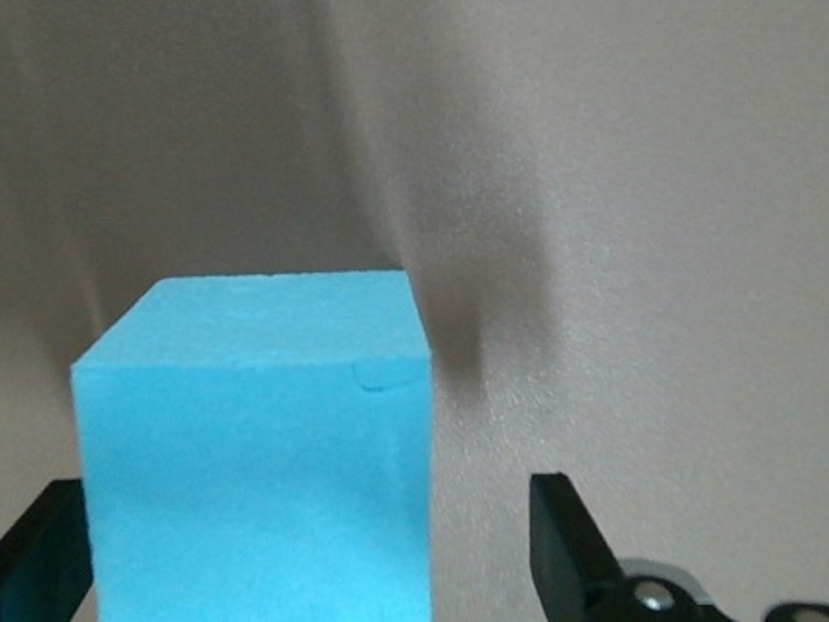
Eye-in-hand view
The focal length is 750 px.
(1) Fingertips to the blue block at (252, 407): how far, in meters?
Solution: 0.057 meters
